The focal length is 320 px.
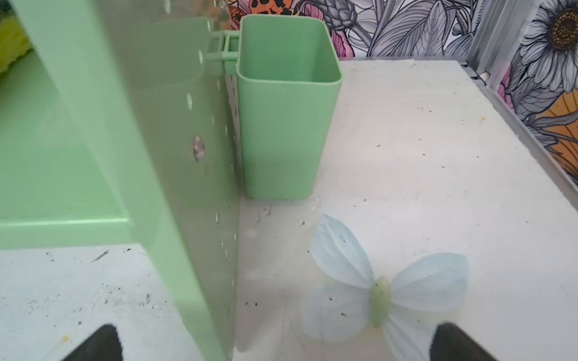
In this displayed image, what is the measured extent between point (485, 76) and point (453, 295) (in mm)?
341

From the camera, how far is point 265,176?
0.223 m

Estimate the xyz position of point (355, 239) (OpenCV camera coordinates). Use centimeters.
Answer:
(4.7, 3.9, 23.3)

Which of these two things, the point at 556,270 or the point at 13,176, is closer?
the point at 13,176

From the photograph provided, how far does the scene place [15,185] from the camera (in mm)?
91

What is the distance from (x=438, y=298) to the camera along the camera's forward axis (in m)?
0.209

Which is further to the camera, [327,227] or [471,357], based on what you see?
[327,227]

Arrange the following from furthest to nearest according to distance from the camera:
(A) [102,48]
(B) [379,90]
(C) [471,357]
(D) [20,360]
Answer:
(B) [379,90] → (D) [20,360] → (C) [471,357] → (A) [102,48]

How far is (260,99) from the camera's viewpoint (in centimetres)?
17.5

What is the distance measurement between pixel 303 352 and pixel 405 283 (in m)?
0.078

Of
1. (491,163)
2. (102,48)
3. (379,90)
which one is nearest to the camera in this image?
(102,48)

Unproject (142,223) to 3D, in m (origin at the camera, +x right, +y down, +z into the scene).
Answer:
(-0.039, 0.011, 0.083)

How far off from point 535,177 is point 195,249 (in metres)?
0.298

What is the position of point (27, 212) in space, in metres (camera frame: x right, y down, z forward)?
(-0.073, 0.008, 0.086)

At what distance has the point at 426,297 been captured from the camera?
209mm

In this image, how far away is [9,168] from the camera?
0.311 ft

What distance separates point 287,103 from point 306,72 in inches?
3.31

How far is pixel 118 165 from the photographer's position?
2.70 inches

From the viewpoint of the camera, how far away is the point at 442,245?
0.767 ft

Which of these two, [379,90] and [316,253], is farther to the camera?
[379,90]

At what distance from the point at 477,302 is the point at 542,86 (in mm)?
295

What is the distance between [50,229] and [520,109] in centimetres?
48.7

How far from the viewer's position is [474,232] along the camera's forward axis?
24.1 centimetres
